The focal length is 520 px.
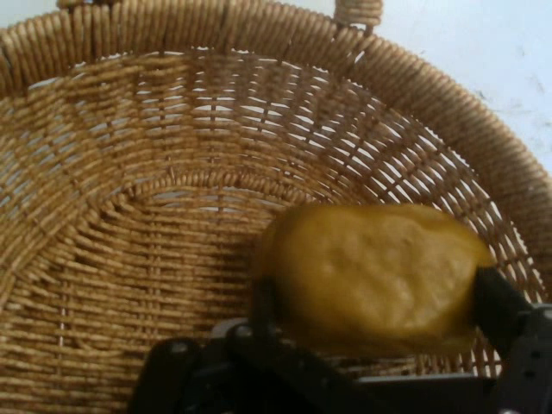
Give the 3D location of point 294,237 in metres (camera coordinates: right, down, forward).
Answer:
(0.006, 0.011, 0.175)

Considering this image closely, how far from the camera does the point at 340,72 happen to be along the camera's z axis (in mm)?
206

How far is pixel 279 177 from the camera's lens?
24.3 centimetres

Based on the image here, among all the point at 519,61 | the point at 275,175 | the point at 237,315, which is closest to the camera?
the point at 237,315

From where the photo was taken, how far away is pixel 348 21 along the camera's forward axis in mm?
189

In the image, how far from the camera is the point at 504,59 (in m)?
0.319

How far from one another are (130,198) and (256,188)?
0.185 ft

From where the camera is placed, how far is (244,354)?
12.1cm

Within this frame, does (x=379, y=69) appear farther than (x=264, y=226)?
No

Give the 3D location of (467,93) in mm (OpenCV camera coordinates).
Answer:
(70, -41, 191)

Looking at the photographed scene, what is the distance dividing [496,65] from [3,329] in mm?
294

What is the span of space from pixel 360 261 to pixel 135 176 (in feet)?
0.370

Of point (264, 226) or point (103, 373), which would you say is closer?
point (103, 373)

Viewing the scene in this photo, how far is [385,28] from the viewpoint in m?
0.311

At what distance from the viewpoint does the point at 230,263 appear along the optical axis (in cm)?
22.9

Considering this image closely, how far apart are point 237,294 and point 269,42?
0.105 meters

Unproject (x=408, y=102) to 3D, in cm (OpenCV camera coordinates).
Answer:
(5.1, -4.0, 20.3)

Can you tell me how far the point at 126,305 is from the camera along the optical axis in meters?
0.216

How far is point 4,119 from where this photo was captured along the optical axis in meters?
0.188

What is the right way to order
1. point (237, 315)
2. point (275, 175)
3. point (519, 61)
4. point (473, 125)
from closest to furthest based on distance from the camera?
point (473, 125) < point (237, 315) < point (275, 175) < point (519, 61)

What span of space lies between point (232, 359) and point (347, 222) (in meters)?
0.068

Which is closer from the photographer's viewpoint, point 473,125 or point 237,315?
point 473,125

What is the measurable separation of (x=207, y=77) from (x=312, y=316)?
0.354 ft
